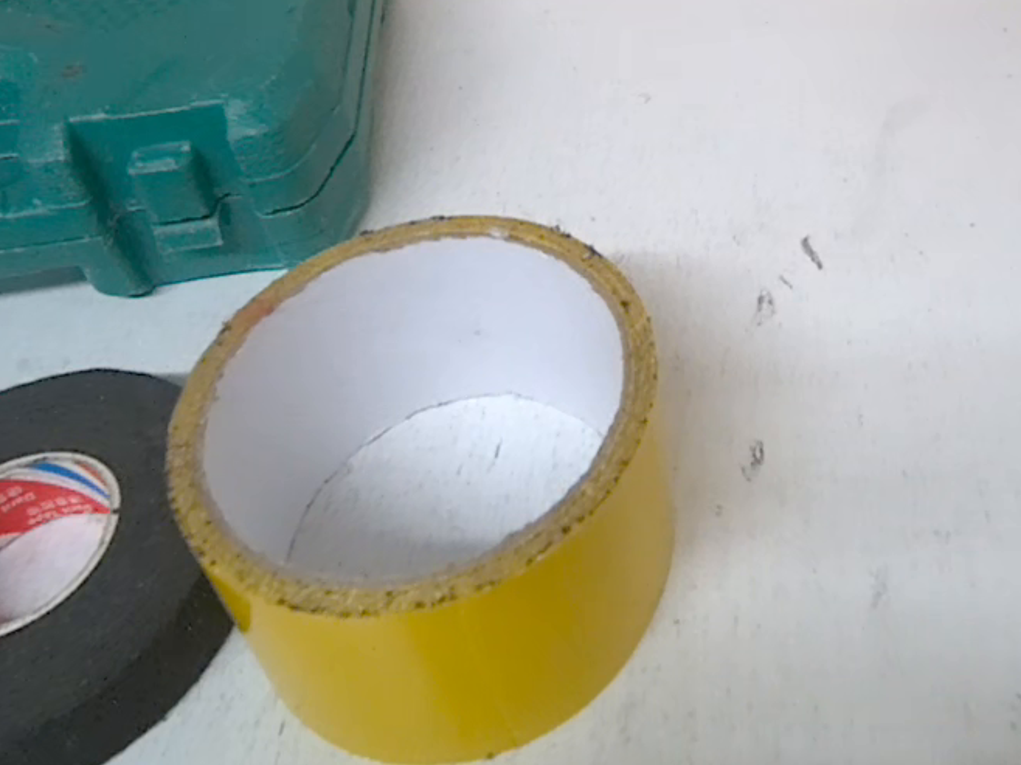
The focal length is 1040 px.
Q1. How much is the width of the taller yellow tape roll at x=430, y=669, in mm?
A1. 84

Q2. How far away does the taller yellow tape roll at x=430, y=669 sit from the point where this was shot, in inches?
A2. 7.0

